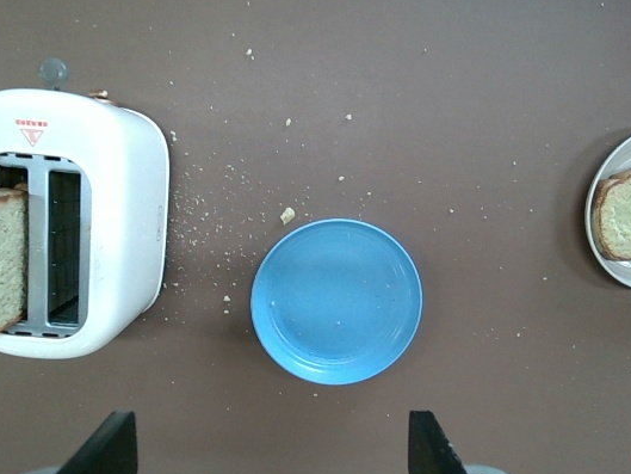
### What is the Euclidean distance between point (477,389) and point (37,227)? Give it in mm.
525

### Find the distance between point (611,260) and the camera. Give it in mm.
561

### Which has the larger depth value, point (321,362) or point (37,227)?
point (321,362)

### Estimate the distance from the camera to point (390,215). Give it in mm.
547

### depth of point (477,389)
Give it in mm.
587

### I want to know how far point (402,90) is from the camera. Give it in mm.
527

### Give the depth of point (398,128) relative to the camera. Give it in mm.
533

### Length of the straight line joining point (398,128) and point (390,215)? Give it in mm.
100

